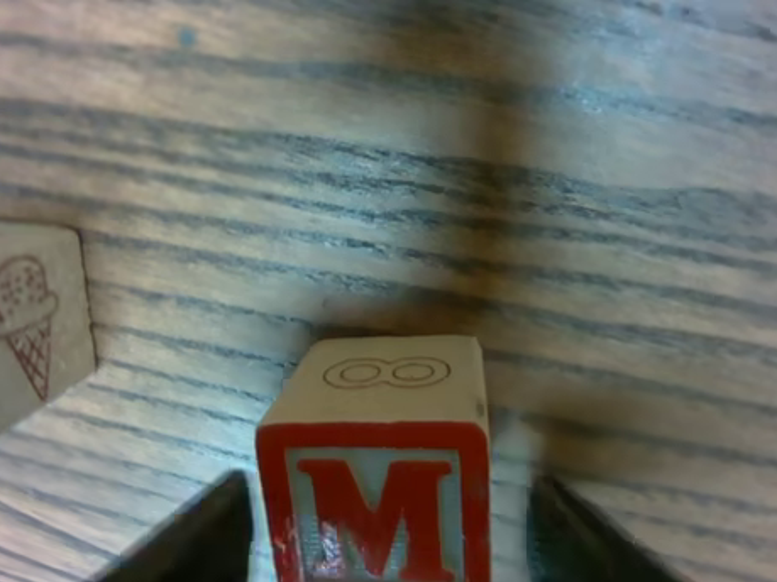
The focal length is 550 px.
Question: In your own frame, how far and which ways do you need to move to touch the cream-faced block at (374, 428)?
a: left 0.1 cm / up 2.9 cm / back 1.7 cm
b: left 0.1 cm / down 2.9 cm / back 1.7 cm
Answer: a: left 0.1 cm / up 2.9 cm / back 1.7 cm

